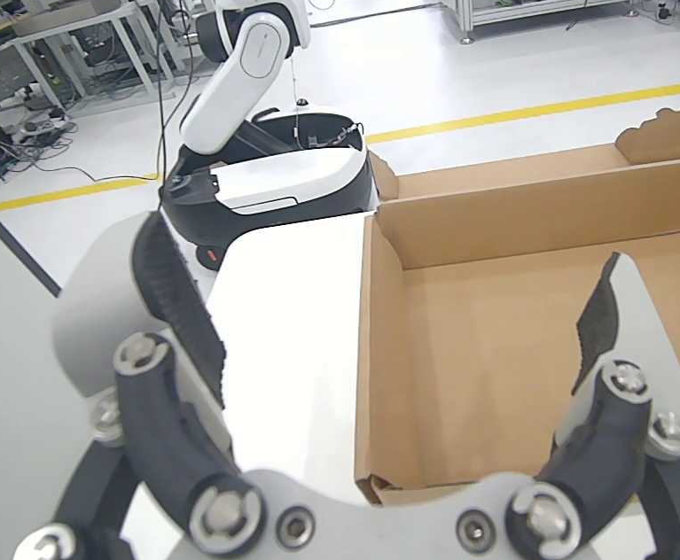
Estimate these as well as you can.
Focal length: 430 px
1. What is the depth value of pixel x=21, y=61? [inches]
130.2 inches
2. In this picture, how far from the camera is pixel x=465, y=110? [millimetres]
2049 millimetres
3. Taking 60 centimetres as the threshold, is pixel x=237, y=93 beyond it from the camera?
yes
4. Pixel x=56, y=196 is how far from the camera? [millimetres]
2449 millimetres
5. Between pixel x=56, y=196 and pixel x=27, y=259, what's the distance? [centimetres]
232.6 centimetres
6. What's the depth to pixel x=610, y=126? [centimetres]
168.6 centimetres
